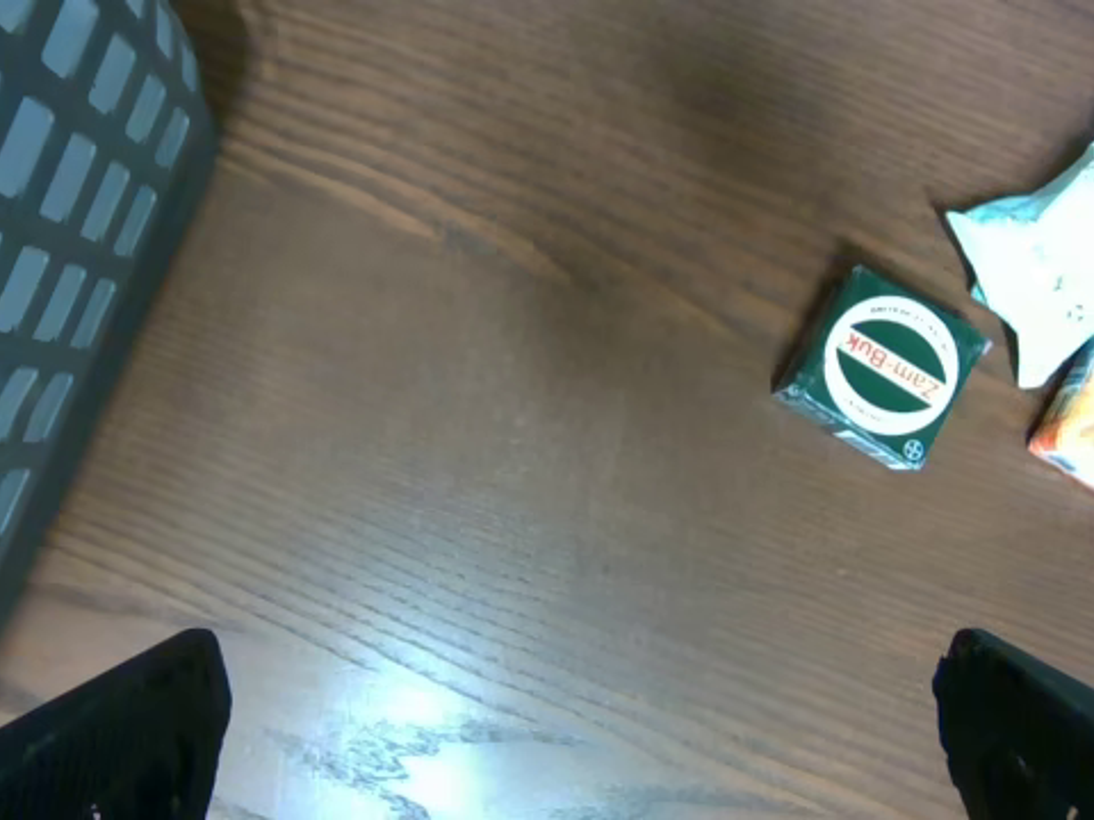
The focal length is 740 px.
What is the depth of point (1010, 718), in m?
0.079
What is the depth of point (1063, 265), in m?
0.303
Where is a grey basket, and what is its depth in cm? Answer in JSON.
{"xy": [30, 133], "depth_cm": 19.5}
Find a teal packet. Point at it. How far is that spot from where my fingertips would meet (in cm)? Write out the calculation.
Where the fingertips would meet: at (568, 673), depth ~ 9.5 cm
Teal packet: at (876, 376), depth ~ 29.6 cm
Forward = object depth - fingertip depth = 29.6 - 9.5 = 20.1 cm
Right of the fingertips ~ 12.1 cm
Down from the fingertips ~ -4.8 cm
Total distance = sqrt(forward**2 + right**2 + down**2) = sqrt(20.1**2 + 12.1**2 + (-4.8)**2) = 23.9 cm
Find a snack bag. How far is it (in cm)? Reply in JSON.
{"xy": [1074, 247], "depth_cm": 30.1}
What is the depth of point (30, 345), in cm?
22.9
